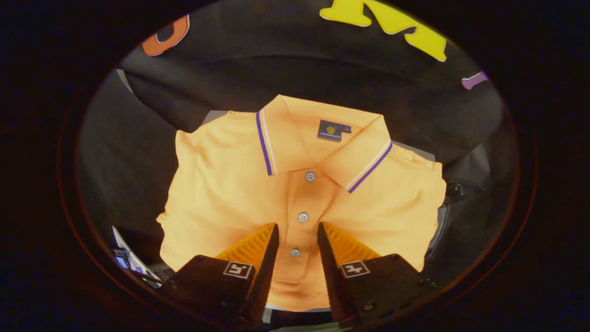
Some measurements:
Operator: what is distance between the spot at column 258, row 152 and the folded polo shirt at column 299, row 193
Robot: 3.0 in
Operator: What's the spatial distance between the spot at column 325, row 82 and the spot at column 238, row 261?
Robot: 22.6 in
Operator: Assess if the folded polo shirt at column 299, row 193 is at a larger distance from the camera than the spot at column 325, row 82.
Robot: no
Operator: Distance of the spot at column 337, row 201 from the lens?
Robot: 6.3 in
Operator: how far away is the spot at column 265, row 122 from the camera in this shot
Robot: 7.0 in
